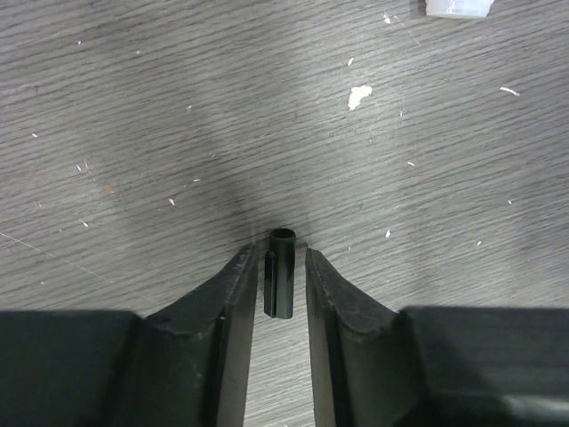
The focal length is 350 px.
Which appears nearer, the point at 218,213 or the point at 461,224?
the point at 218,213

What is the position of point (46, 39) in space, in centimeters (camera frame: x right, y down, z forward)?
(-7.6, -5.6, 10.9)

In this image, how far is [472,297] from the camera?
0.182 m

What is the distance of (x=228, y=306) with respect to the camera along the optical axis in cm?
8.4

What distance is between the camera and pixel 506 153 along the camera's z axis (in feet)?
0.498

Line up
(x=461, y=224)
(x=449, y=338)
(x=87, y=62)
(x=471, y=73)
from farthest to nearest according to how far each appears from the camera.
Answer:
(x=461, y=224), (x=471, y=73), (x=87, y=62), (x=449, y=338)

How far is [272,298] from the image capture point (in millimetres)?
151

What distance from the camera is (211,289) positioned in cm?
9.6

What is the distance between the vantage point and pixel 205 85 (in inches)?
4.80

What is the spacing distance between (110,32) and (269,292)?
0.112 meters

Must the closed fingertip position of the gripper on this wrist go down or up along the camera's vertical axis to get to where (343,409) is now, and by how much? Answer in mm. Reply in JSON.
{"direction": "down", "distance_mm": 23}

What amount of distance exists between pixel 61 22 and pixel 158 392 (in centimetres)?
11.9

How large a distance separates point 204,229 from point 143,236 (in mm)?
25

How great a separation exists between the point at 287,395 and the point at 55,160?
0.520ft

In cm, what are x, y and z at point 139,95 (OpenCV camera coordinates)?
(-5.1, -4.1, 12.0)

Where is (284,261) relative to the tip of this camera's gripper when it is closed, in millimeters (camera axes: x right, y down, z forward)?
(2, 2, -5)

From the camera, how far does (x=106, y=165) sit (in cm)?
12.7

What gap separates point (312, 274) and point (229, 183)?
50mm

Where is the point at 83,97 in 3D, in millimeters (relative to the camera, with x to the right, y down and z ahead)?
(-69, -40, 117)

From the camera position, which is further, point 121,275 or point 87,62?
point 121,275

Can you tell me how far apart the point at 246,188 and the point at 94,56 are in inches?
2.68

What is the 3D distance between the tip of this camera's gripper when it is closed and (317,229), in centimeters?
2.0

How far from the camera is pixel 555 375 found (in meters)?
0.031

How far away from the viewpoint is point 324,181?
143 mm

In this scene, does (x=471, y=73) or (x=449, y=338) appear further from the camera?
(x=471, y=73)

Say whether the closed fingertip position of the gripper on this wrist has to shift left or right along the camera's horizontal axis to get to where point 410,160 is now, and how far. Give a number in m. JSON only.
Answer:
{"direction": "right", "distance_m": 0.055}

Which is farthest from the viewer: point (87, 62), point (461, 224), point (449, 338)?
point (461, 224)
